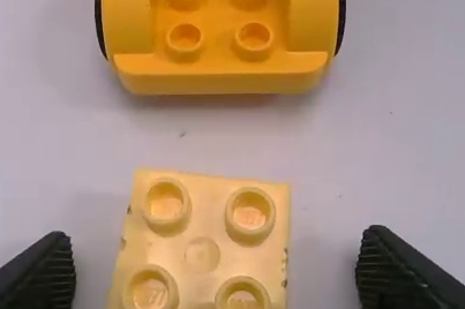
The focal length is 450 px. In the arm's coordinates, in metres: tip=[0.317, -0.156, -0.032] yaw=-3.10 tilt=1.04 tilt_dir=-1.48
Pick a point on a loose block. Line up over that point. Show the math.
Loose block: at (203, 254)
Spot straight below the gripper: (217, 255)
Error right in the image ≈ -0.001 m
Error up in the image ≈ -0.003 m
Image right, in the arm's axes = (cos(yaw), sin(yaw)) = (cos(-3.10), sin(-3.10)) = (-0.999, -0.042)
Image up, in the arm's axes = (-sin(yaw), cos(yaw)) = (0.042, -0.999)
Move = error right * image right + error up * image up = -0.001 * (-0.999, -0.042) + (-0.003) * (0.042, -0.999) = (0.001, 0.003) m
New position = tip + move = (0.317, -0.156) + (0.001, 0.003) = (0.318, -0.153) m
Distance to move = sqrt(0.001^2 + 0.003^2) = 0.003 m
Lined up already (within 0.02 m)? 0.003 < 0.02, so yes
